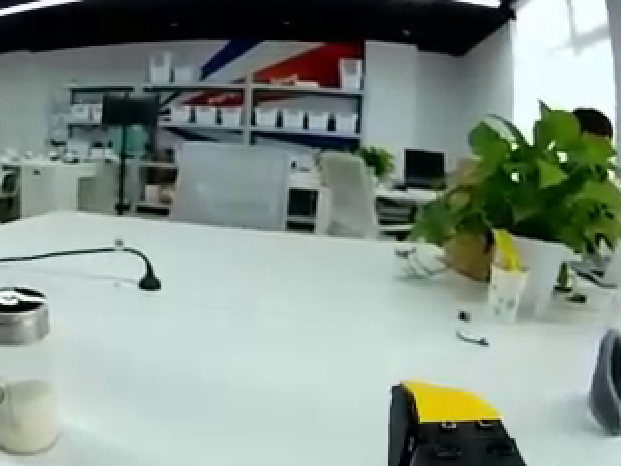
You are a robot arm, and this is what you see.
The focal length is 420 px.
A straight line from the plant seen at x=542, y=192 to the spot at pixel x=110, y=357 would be 0.692 metres long.
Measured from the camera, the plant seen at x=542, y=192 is 0.646 metres away.
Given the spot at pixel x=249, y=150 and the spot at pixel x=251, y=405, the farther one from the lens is the spot at pixel x=249, y=150.
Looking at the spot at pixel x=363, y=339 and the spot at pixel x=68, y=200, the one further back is the spot at pixel x=68, y=200.
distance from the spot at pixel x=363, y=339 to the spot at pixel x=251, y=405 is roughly 0.221 metres
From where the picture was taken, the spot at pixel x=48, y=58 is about 4.423 metres away.
